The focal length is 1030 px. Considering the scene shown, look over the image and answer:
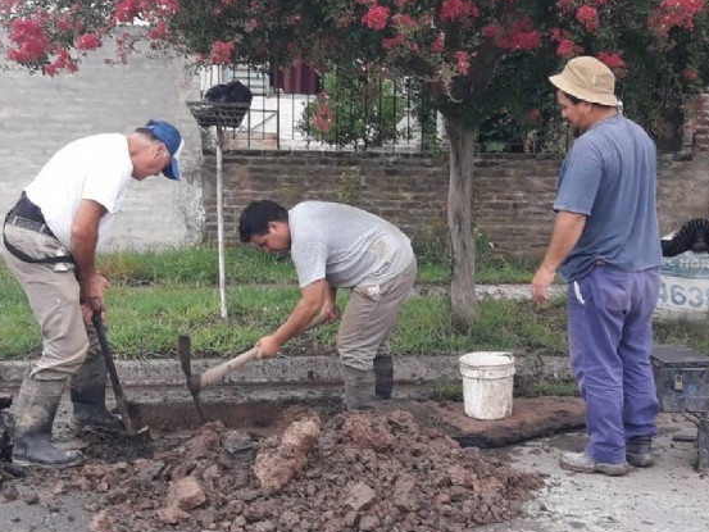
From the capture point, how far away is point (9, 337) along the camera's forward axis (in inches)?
282

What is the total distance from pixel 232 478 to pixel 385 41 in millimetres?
2510

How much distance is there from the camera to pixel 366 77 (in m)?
7.57

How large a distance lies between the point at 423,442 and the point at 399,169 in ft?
19.5

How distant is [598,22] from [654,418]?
2.10 metres

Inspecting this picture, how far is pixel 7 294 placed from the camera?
28.1 feet

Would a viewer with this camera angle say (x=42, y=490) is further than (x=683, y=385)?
No

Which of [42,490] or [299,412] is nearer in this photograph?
[42,490]

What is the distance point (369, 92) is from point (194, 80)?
5.91 ft

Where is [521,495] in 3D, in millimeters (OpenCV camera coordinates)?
(770, 1060, 4726)

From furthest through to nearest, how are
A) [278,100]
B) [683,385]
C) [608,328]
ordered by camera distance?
[278,100], [683,385], [608,328]

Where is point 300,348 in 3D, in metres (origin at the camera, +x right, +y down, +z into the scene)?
(-0.38, 0.57, 7.20)

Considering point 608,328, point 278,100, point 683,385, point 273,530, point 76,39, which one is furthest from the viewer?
point 278,100

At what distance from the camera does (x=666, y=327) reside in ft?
26.3

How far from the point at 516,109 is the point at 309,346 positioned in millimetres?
2217

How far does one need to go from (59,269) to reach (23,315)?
2875 millimetres

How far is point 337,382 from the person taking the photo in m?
6.93

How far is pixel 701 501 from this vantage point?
471 centimetres

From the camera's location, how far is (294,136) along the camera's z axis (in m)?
10.7

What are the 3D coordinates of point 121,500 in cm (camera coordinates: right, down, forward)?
(-104, 104, 457)

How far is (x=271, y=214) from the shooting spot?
5.28 metres

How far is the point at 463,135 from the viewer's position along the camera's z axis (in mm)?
7369

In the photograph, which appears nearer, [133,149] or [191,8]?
[133,149]
